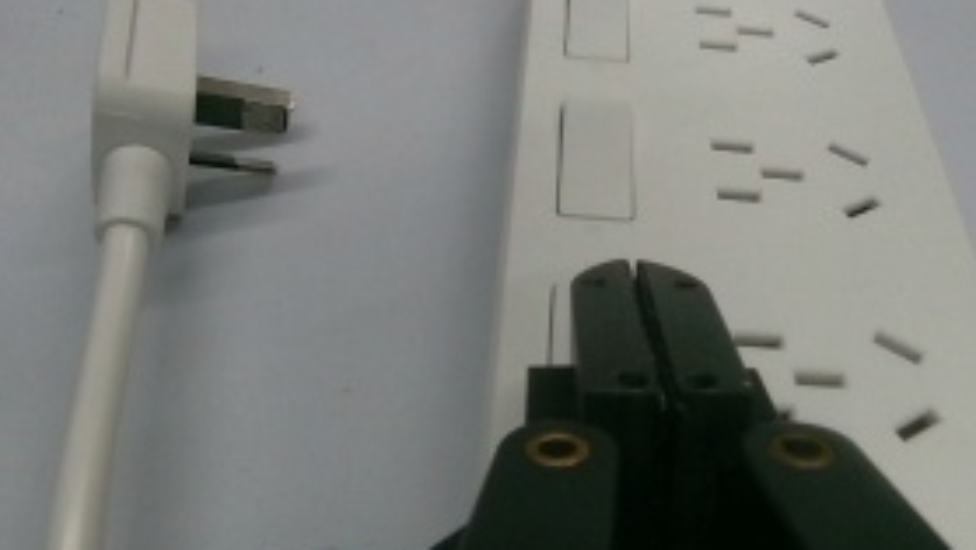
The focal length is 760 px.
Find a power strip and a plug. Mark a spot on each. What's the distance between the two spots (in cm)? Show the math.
Power strip: at (729, 155), depth ≈ 14.7 cm
Plug: at (152, 96), depth ≈ 13.5 cm
Difference across the image ≈ 10.6 cm
Depth difference = 14.7 - 13.5 = 1.2 cm
Total distance = √(difference across the image² + depth difference²) = √(10.6² + 1.2²) = 10.7 cm
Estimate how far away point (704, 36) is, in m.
0.169
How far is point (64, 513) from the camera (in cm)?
10.3
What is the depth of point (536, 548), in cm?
5.9
